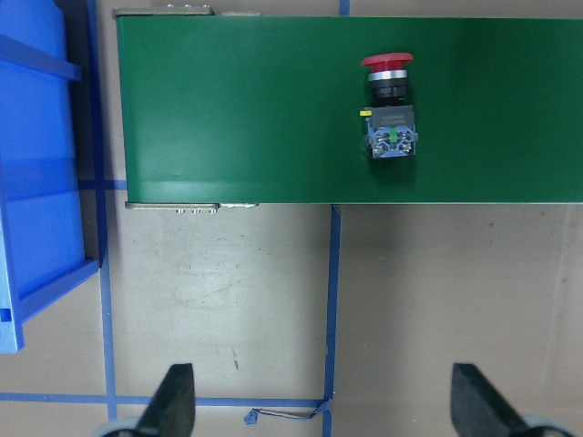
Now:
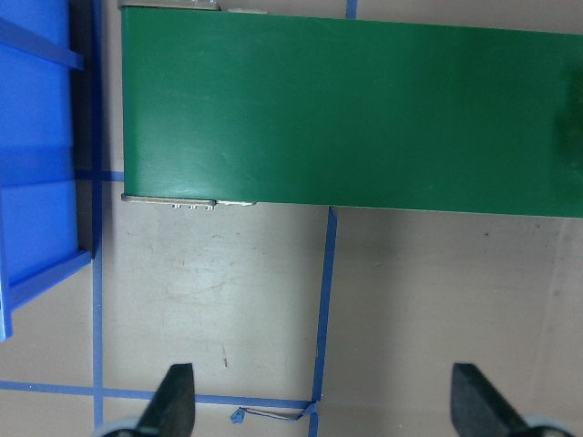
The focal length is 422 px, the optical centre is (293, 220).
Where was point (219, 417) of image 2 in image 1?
[232, 419]
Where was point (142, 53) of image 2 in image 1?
[138, 61]
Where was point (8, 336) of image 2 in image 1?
[20, 348]
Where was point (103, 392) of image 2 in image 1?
[116, 400]
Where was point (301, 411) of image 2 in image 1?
[314, 409]
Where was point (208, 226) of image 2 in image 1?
[212, 229]
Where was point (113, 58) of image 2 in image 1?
[110, 68]
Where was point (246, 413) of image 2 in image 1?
[259, 414]
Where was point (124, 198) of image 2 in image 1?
[128, 205]
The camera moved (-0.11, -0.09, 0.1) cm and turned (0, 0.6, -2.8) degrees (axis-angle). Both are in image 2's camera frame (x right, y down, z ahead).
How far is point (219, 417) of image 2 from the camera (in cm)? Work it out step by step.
In image 1: (232, 419)
Lens distortion: small
With the camera's turn undone = (232, 419) rotated by (0, -0.6, 2.8) degrees = (218, 416)
Disparity in x = 218 - 219 = -1 px, too small to triangulate
Depth by eye ≈ 47.1 cm
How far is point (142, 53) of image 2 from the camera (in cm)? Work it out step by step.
In image 1: (138, 61)
Lens distortion: small
With the camera's turn undone = (138, 61) rotated by (0, -0.6, 2.8) degrees = (141, 53)
Disparity in x = 141 - 142 = -1 px, too small to triangulate
Depth by eye ≈ 33.8 cm
